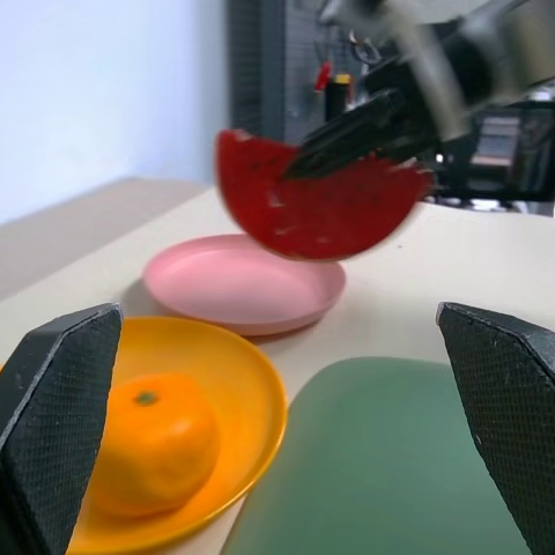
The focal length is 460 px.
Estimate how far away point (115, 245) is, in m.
0.569
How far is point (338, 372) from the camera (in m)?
0.326
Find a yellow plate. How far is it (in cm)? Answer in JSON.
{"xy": [243, 386], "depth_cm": 30.6}
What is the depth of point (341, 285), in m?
0.412
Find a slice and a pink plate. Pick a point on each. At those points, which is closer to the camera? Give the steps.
Slice: at (333, 216), depth ≈ 31.5 cm
Pink plate: at (222, 280), depth ≈ 46.0 cm
Compare the depths: 31.5 < 46.0
Answer: slice
